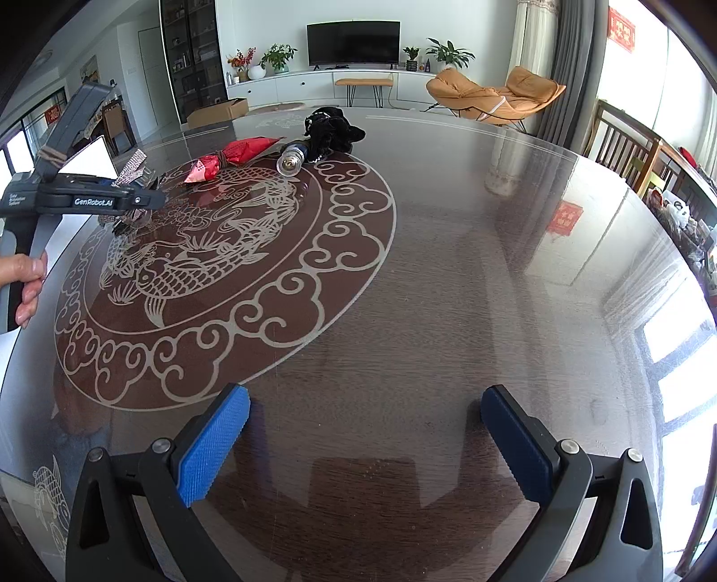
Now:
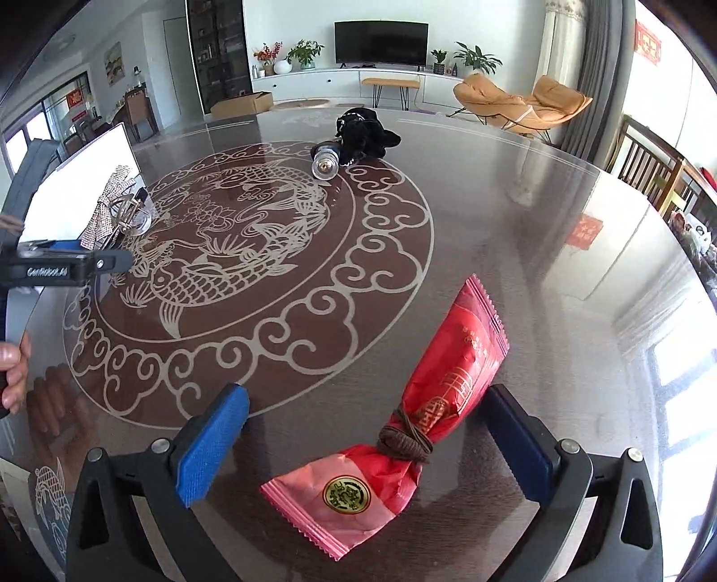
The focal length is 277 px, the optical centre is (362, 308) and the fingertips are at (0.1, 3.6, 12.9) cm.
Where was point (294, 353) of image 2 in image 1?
[267, 330]
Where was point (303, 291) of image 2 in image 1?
[274, 275]
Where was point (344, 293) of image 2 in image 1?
[311, 274]
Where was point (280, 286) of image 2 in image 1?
[253, 273]
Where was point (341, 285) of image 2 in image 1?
[309, 267]
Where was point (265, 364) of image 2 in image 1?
[240, 341]
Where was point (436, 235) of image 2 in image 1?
[399, 218]
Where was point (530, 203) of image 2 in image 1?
[509, 193]
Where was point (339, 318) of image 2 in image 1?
[306, 296]
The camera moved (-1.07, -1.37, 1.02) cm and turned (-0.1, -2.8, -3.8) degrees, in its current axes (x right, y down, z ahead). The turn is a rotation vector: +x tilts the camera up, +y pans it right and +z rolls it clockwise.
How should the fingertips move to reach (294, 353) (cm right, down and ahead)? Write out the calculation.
Same point in image 1: (267, 330)
Lens distortion: small
With the camera's turn undone = (267, 330) rotated by (0.1, 2.8, 3.8) degrees = (281, 323)
Parallax in y = 323 - 353 = -30 px
Pixels from centre = 323 - 308 = 15 px
Depth = (focal length * move down - pixels from centre * move ahead) / parallax = (277 * (-1.37) - 15 * 1.02) / (-30) = (-379.49 - 15.3) / (-30) = -394.79 / (-30) = 13.2 cm
Right of the camera = (x - centre x) * depth / focal length = (294 - 362) * 13.2 / 277 = -3.2 cm
Down from the camera = (y - centre y) * depth / focal length = (353 - 308) * 13.2 / 277 = 2.1 cm
Offset = (right, down, depth) - fingertips = (-3.2, 2.1, 13.2) - (0.1, 3.6, 12.9) = (-3.3, -1.5, 0.3) cm
Between the fingers? maybe
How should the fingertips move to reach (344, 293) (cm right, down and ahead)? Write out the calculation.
Same point in image 1: (311, 274)
Lens distortion: small
With the camera's turn undone = (311, 274) rotated by (0.1, 2.8, 3.8) degrees = (327, 271)
Parallax in y = 271 - 293 = -22 px
Pixels from centre = 271 - 308 = -37 px
Depth = (focal length * move down - pixels from centre * move ahead) / parallax = (277 * (-1.37) - (-37) * 1.02) / (-22) = (-379.49 - (-37.74)) / (-22) = -341.75 / (-22) = 15.5 cm
Right of the camera = (x - centre x) * depth / focal length = (344 - 362) * 15.5 / 277 = -1.0 cm
Down from the camera = (y - centre y) * depth / focal length = (293 - 308) * 15.5 / 277 = -0.8 cm
Offset = (right, down, depth) - fingertips = (-1.0, -0.8, 15.5) - (0.1, 3.6, 12.9) = (-1.1, -4.4, 2.6) cm
Between the fingers? no
